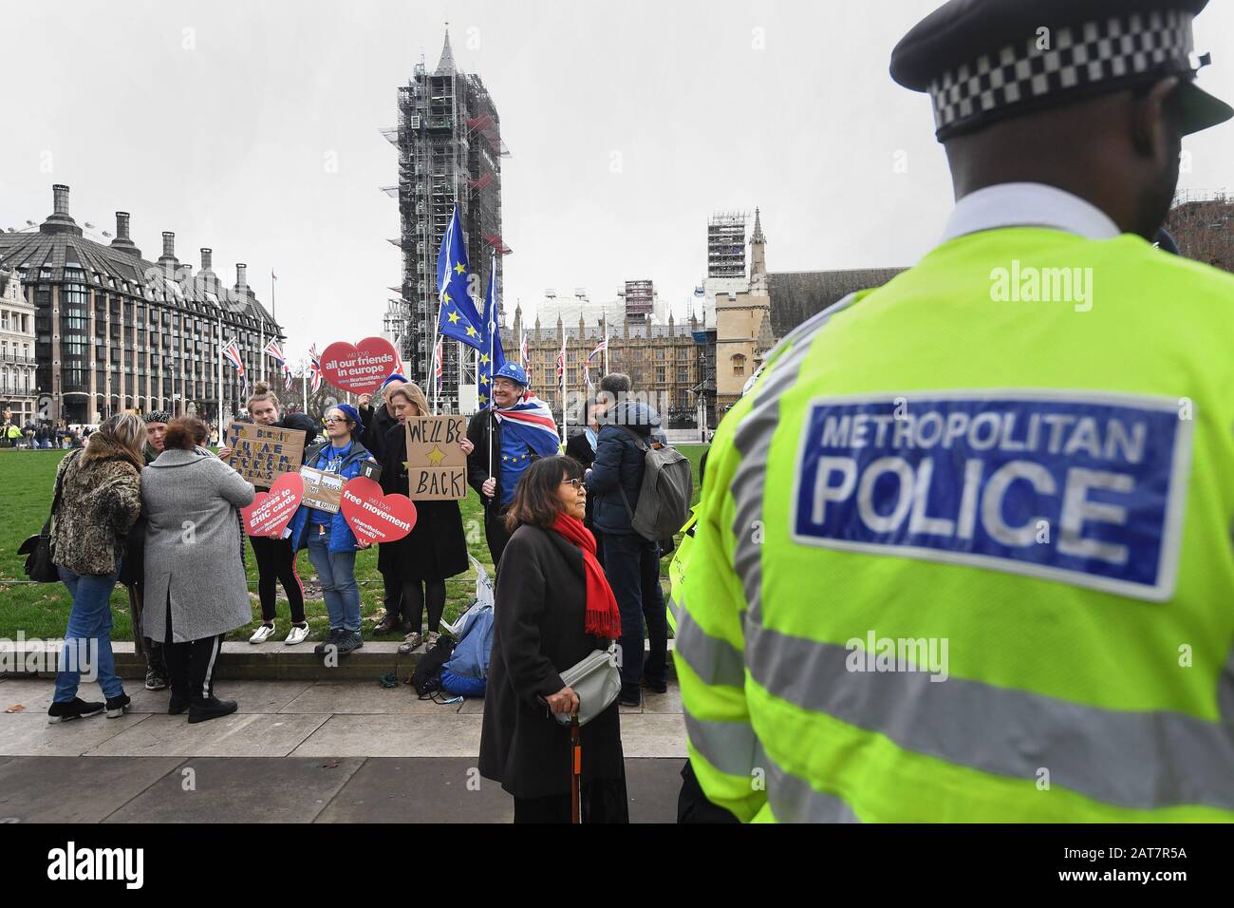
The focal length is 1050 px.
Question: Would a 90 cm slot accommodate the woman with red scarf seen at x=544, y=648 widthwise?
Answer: yes

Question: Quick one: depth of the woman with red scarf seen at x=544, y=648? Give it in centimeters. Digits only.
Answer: 424

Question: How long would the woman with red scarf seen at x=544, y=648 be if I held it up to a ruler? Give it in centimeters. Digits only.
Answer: 146

